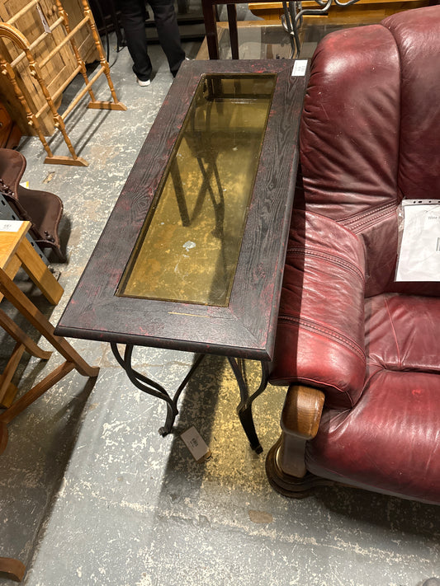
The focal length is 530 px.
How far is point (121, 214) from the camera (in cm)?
143.0
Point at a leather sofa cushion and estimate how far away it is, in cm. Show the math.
Pixel: (321, 310)
Edges: (319, 216), (328, 404)
Size in pixels = sqrt((328 - 319)^2 + (404 - 216)^2) = 188 px
Real size: about 50.6 cm
Distance = focal length * real size / size in pixels = 530 * 50.6 / 188 = 142.6 cm
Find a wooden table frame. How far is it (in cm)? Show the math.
Pixel: (253, 254)
Edges: (161, 432), (273, 59)
Size in pixels = sqrt((273 - 161)^2 + (432 - 59)^2) = 389 px
Real size: about 96.7 cm
Distance = focal length * real size / size in pixels = 530 * 96.7 / 389 = 131.8 cm
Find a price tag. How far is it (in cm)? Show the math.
Pixel: (196, 444)
Edges: (186, 429), (205, 459)
Size in pixels = sqrt((205 - 186)^2 + (459 - 429)^2) = 36 px
Real size: about 11.9 cm
Distance = focal length * real size / size in pixels = 530 * 11.9 / 36 = 175.2 cm
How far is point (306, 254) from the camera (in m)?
1.525
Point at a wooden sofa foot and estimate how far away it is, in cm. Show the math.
Pixel: (290, 480)
Edges: (266, 466), (332, 485)
Size in pixels = sqrt((332 - 266)^2 + (485 - 466)^2) = 69 px
Real size: about 21.5 cm
Distance = focal length * real size / size in pixels = 530 * 21.5 / 69 = 165.1 cm
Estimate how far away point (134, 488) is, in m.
1.734
